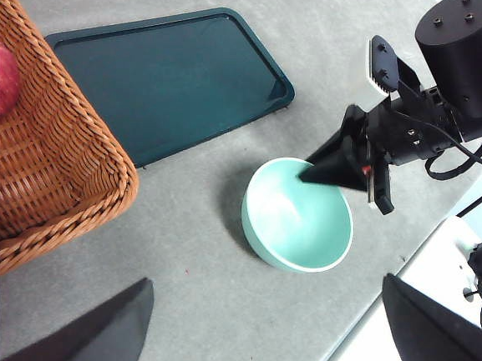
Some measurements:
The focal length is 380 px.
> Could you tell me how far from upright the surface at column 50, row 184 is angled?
Roughly 89 degrees
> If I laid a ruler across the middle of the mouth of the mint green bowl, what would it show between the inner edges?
Roughly 11 centimeters
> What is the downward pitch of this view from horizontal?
Roughly 53 degrees
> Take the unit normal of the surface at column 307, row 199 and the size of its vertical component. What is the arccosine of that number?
Roughly 74 degrees
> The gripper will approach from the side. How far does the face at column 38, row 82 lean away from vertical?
Roughly 25 degrees
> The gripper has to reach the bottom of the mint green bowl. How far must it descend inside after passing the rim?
Roughly 5 centimeters
